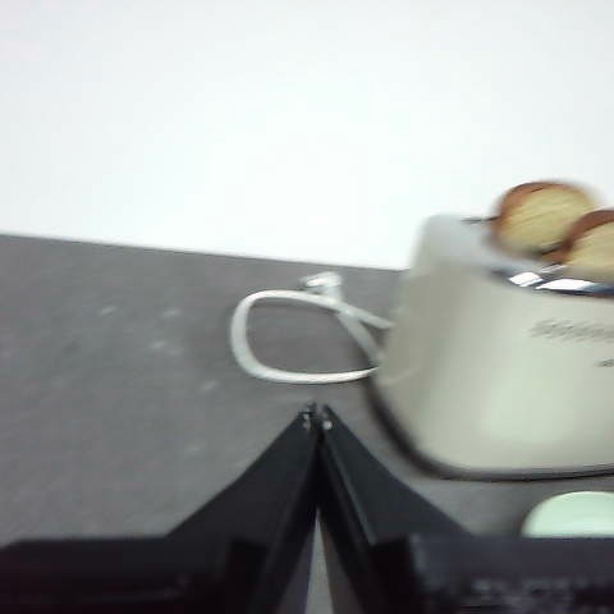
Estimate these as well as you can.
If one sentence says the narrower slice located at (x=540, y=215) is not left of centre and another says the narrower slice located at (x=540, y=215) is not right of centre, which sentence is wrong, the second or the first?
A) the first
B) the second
B
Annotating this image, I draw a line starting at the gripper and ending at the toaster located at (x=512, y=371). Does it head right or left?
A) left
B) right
B
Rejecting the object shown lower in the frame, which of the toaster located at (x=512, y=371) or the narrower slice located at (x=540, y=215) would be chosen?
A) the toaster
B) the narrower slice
B
